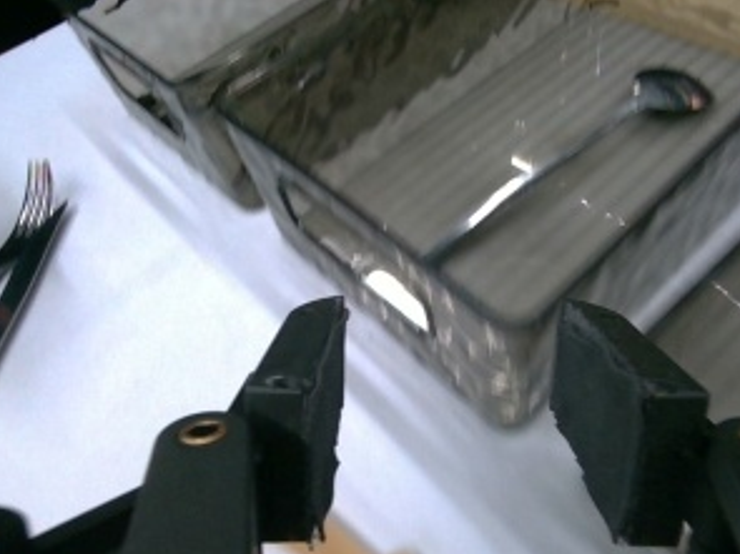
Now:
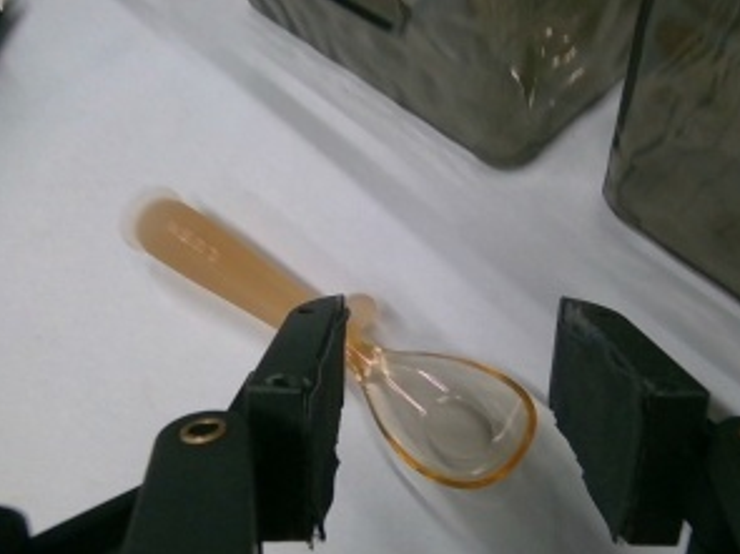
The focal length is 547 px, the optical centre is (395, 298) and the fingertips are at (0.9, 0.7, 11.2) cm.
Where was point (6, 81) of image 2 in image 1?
[62, 287]
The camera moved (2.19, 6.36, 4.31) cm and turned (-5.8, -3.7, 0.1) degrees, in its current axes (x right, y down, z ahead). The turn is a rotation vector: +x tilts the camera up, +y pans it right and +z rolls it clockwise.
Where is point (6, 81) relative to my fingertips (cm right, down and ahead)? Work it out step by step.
Same point in image 1: (62, 287)
Lens distortion: small
Corrected for the turn = (62, 287) rotated by (5.8, 3.7, -0.1) degrees = (106, 233)
Shift in y = 233 − 81 = 152 px
Pixels from centre = 233 − 298 = -65 px
Depth = (focal length × move down − pixels from centre × move ahead) / shift = (547 × 6.36 − (-65) × 4.31) / 152 = (3478.92 − (-280.15)) / 152 = 3759.07 / 152 = 24.7 cm
Right of the camera ≈ -17.8 cm
Down from the camera ≈ -9.9 cm
From the fingertips = (right, down, depth) − fingertips = (-17.8, -9.9, 24.7) − (0.9, 0.7, 11.2) = (-18.7, -10.6, 13.5) cm
Between the fingers? no
